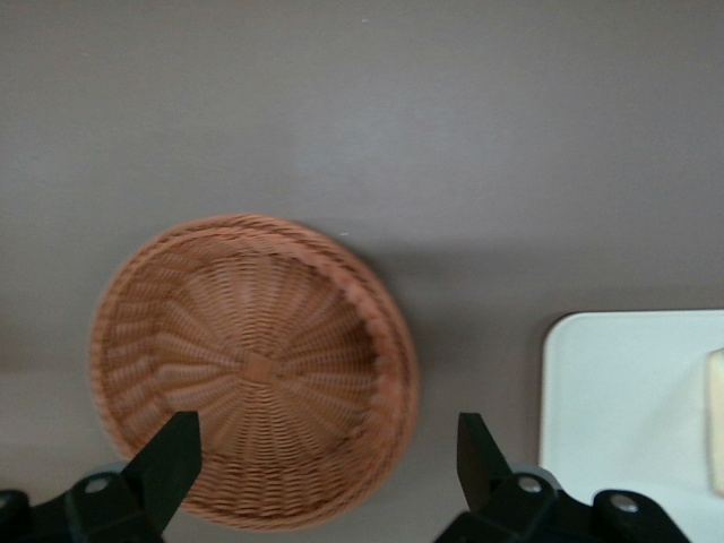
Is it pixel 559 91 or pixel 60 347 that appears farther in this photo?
pixel 60 347

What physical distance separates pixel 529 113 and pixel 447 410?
0.28 metres

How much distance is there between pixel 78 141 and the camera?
16.07 inches

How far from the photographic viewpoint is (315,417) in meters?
0.42

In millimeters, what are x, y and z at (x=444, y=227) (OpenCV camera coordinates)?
(71, -45, 398)

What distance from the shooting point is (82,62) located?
395 millimetres

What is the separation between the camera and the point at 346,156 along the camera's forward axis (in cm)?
39.2

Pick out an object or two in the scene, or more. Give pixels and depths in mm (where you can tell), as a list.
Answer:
- sandwich (716, 420)
- basket (250, 362): 419 mm
- tray (622, 407): 414 mm

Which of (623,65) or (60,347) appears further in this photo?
(60,347)

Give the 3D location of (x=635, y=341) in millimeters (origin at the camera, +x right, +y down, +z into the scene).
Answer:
(249, 59, 401)

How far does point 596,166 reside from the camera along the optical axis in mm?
379

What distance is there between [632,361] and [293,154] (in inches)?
14.41

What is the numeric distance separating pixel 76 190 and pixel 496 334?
422mm

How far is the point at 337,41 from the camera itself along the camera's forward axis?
376 millimetres

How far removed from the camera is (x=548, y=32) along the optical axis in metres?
0.36

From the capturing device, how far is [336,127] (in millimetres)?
388

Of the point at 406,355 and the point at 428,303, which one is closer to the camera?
the point at 406,355

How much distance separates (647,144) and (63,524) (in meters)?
0.45
